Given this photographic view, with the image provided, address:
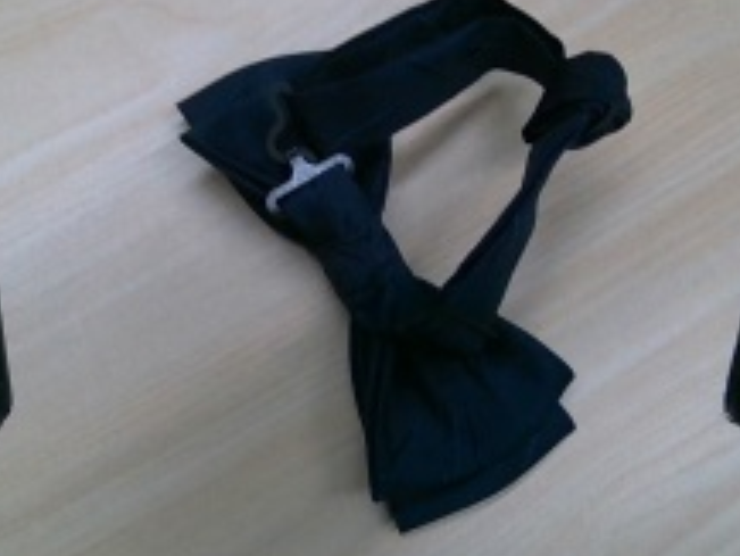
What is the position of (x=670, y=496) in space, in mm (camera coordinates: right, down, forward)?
(71, 52, 182)

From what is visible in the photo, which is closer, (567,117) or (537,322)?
(567,117)

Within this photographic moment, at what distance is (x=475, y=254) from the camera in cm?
16.3

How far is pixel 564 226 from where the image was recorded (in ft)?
0.635

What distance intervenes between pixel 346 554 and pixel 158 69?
0.424 ft

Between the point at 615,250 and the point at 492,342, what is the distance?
0.046 metres

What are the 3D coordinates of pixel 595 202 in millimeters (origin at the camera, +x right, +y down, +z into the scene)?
(58, -20, 196)

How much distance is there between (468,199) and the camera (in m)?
0.192

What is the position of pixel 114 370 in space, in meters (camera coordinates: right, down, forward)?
(-0.061, 0.022, 0.173)

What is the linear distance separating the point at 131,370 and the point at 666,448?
0.427 feet

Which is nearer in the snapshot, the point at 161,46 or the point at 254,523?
the point at 254,523

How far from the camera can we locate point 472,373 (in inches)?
6.75

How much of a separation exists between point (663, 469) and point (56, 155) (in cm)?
16.8

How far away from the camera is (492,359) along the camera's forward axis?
174 mm

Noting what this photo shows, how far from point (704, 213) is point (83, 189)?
0.524 ft

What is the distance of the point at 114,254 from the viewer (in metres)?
0.178

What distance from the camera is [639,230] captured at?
0.196m

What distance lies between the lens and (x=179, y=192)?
18.4 centimetres

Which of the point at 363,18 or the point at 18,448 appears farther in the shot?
the point at 363,18

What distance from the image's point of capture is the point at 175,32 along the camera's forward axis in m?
0.193

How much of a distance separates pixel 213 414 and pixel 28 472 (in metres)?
0.044
